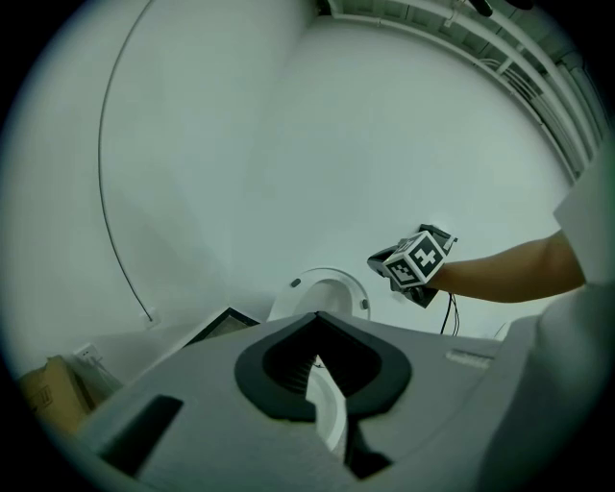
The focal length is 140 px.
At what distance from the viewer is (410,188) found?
0.590 meters

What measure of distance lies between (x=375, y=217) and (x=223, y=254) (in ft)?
2.860

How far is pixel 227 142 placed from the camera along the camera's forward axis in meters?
0.531

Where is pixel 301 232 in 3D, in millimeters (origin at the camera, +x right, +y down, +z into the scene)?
(-44, -67, 749)

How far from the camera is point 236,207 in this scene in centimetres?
79.2

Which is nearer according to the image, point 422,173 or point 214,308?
point 422,173

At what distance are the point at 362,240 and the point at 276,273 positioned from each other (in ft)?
1.699

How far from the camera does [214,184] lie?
57.5cm

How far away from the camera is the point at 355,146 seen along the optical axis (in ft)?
1.965

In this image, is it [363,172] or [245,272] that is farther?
[245,272]

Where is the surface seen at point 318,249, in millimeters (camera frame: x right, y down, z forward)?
(46, 23, 752)

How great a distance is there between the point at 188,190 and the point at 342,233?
70.7cm

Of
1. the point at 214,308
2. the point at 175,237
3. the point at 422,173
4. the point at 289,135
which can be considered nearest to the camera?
the point at 175,237

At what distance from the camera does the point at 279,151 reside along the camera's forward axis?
2.215 feet

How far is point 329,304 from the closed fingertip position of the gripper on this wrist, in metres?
0.430

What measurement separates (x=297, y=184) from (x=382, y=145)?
463mm

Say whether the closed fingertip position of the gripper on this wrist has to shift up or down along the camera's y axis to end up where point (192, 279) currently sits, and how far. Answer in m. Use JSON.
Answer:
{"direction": "down", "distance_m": 0.122}

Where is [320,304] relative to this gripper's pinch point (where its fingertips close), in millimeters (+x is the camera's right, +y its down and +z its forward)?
(31, 163, 396)

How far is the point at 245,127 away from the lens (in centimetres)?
57.9

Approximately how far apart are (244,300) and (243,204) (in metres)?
0.658

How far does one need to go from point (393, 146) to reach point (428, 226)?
0.414 m

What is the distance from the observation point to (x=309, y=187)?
689mm

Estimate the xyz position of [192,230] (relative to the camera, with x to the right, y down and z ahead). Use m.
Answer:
(-0.519, -0.066, 0.541)

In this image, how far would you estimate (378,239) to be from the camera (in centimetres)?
67.9

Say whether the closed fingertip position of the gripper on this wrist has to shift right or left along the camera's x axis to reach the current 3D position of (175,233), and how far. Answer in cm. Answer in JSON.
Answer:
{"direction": "left", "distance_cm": 54.6}

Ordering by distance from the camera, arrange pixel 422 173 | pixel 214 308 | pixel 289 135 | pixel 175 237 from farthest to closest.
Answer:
pixel 214 308 > pixel 289 135 > pixel 422 173 > pixel 175 237

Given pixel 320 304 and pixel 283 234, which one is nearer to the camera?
pixel 320 304
